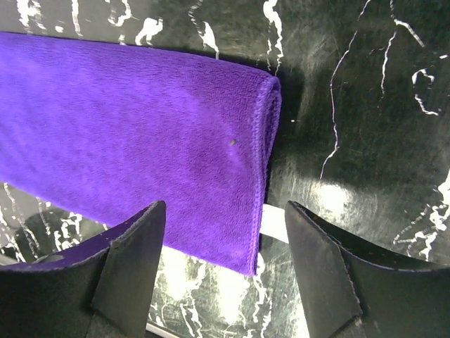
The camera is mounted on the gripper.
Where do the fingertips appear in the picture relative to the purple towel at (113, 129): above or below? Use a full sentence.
In the picture, the fingertips are below the purple towel at (113, 129).
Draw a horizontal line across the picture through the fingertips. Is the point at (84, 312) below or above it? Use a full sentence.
The point at (84, 312) appears below the fingertips in the picture.
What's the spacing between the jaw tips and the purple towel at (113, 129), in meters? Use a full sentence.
The separation between the fingertips and the purple towel at (113, 129) measures 0.102 meters.
